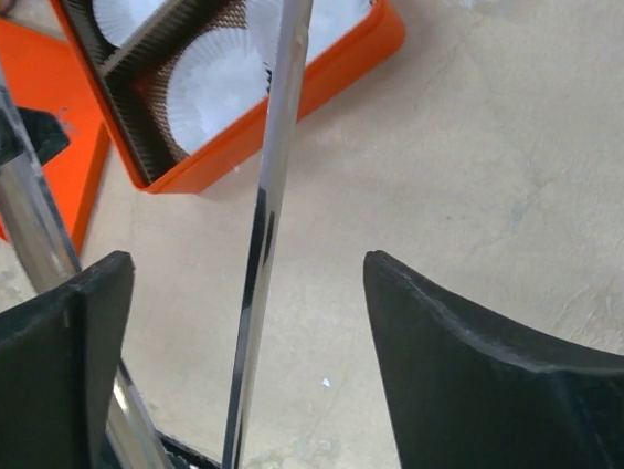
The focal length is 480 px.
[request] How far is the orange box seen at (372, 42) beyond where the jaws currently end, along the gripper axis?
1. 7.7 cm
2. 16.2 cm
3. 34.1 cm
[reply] 2
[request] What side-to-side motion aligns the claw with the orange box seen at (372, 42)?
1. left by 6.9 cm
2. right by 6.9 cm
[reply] 2
